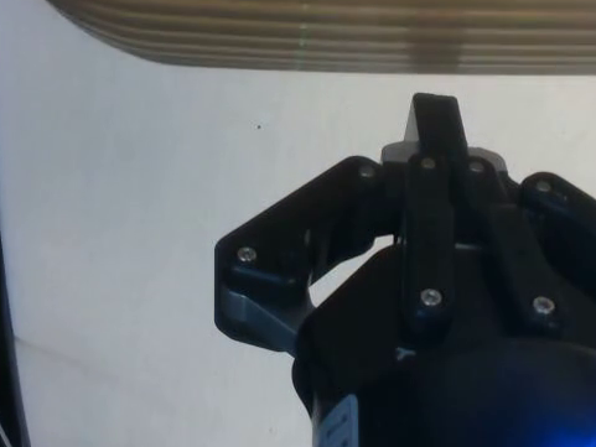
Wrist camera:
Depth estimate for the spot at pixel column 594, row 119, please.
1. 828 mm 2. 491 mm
2. 491 mm
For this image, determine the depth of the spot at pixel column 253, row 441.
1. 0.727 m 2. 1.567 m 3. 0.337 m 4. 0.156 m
1. 0.727 m
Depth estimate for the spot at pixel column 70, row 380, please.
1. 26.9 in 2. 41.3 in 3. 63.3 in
1. 26.9 in
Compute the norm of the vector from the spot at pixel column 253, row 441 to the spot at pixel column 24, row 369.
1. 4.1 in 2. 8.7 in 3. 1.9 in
2. 8.7 in
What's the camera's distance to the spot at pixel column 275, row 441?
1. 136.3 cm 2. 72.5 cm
2. 72.5 cm
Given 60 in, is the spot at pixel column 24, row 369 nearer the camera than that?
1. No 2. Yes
2. Yes
